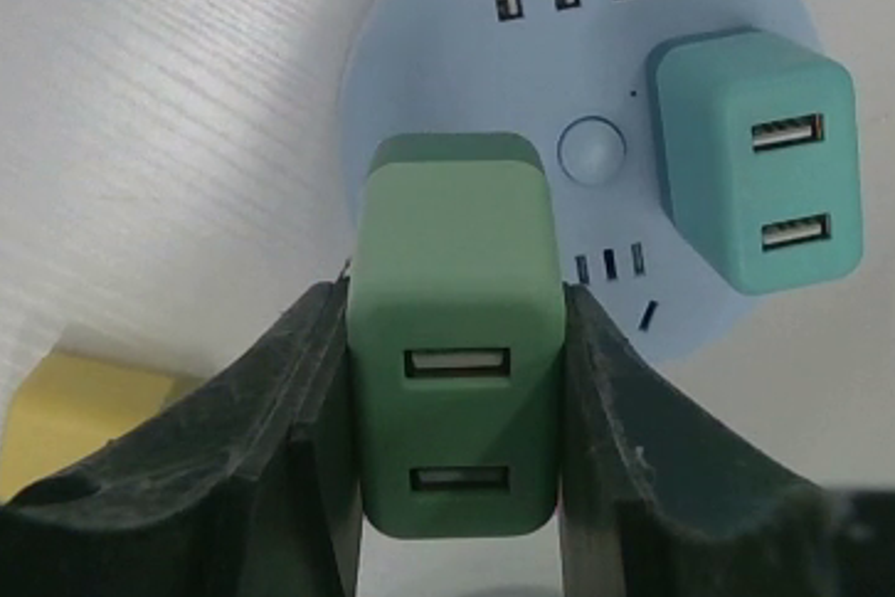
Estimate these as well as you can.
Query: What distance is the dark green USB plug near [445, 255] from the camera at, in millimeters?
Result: around 115 mm
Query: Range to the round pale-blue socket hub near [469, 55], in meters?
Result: around 0.196 m
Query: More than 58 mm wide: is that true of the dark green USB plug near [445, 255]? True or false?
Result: false
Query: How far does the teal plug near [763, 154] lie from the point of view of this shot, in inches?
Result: around 6.3 in
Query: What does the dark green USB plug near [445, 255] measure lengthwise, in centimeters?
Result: around 5.5 cm
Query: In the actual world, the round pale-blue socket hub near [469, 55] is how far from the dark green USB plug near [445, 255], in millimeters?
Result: around 88 mm
